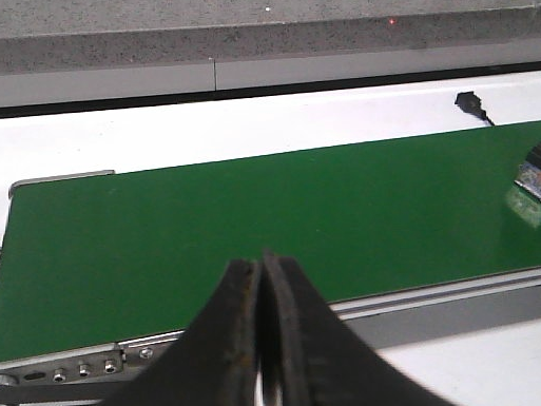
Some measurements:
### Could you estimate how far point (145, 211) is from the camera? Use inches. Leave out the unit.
15.1

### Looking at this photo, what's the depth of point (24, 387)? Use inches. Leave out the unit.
11.5

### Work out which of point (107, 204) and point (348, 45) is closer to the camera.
point (107, 204)

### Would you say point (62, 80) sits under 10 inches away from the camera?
No.

